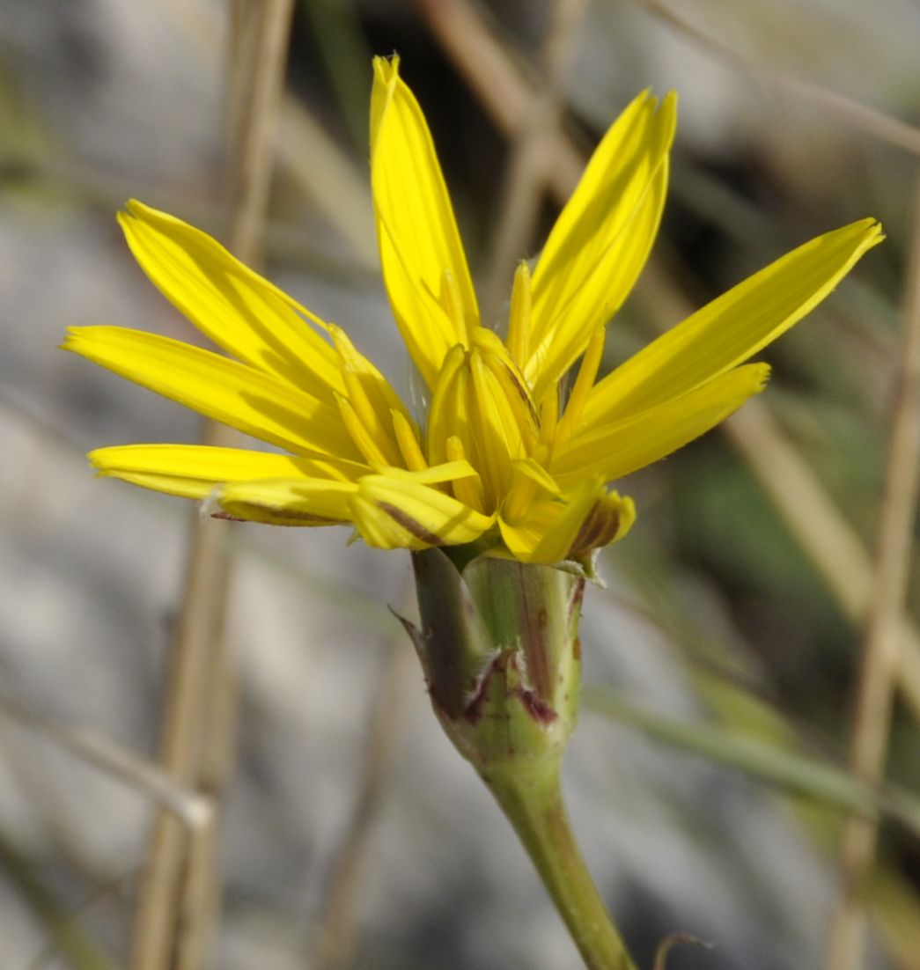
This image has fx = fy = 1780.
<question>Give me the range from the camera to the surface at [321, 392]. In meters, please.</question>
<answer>approx. 0.070 m</answer>
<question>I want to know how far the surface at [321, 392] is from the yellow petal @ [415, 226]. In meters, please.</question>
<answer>approx. 0.008 m</answer>
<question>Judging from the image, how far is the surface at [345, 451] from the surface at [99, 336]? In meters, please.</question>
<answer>approx. 0.010 m</answer>
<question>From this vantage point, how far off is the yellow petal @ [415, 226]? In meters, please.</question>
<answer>approx. 0.073 m</answer>
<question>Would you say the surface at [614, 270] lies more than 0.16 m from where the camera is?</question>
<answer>nope</answer>
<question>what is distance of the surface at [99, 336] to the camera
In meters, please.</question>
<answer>approx. 0.067 m</answer>
